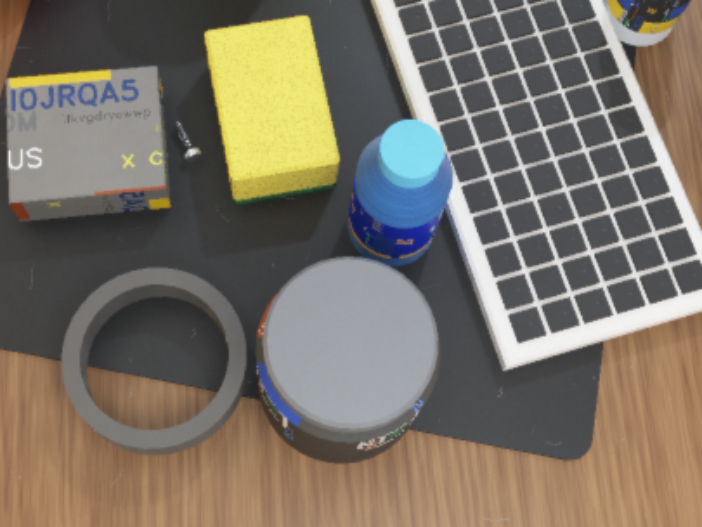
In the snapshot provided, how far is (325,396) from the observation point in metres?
0.523

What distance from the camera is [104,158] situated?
622 mm

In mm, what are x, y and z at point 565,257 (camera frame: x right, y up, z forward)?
(117, 3, 639)

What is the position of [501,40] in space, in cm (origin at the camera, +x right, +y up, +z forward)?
(8.7, 12.9, 67.4)

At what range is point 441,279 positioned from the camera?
64.6 cm

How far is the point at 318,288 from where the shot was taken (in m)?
0.538

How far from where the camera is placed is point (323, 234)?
2.131ft

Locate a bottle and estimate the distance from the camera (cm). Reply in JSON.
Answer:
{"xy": [399, 193], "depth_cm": 56.1}

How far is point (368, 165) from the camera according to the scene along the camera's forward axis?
22.43 inches

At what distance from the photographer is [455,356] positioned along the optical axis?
0.634 m

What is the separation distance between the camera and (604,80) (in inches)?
26.46
